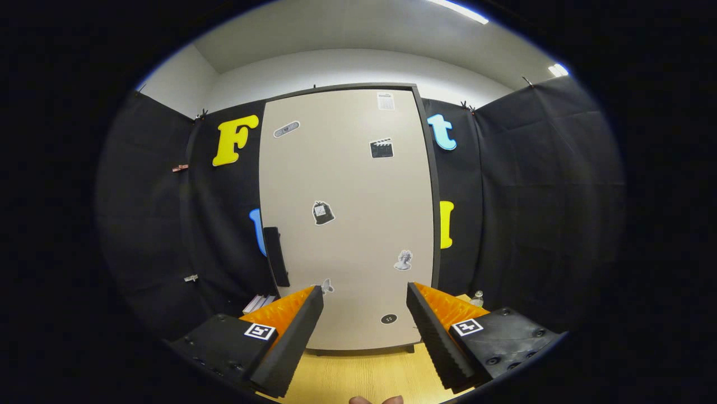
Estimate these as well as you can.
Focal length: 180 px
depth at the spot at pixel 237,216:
742 mm
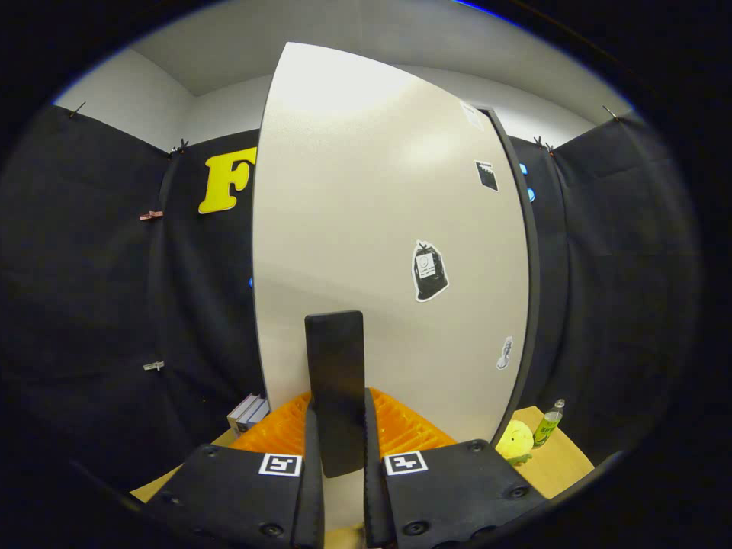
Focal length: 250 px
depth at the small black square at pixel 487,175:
148 mm
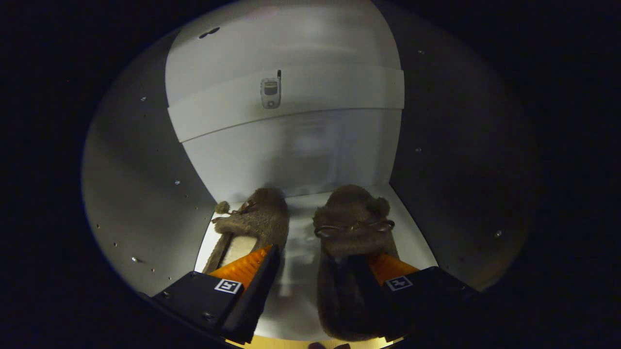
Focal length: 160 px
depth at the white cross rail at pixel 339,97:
172 mm
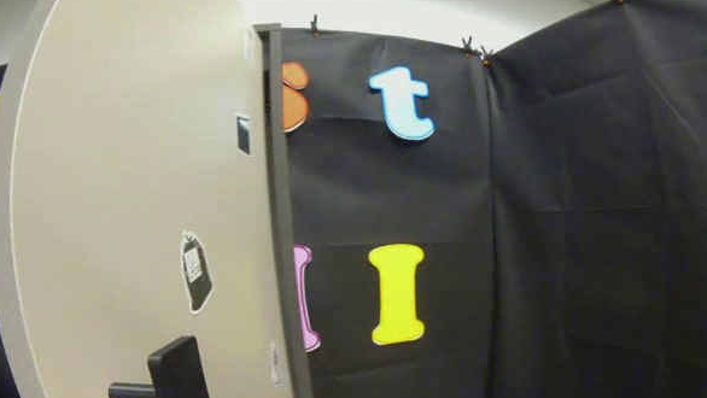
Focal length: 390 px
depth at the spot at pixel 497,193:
1289 mm
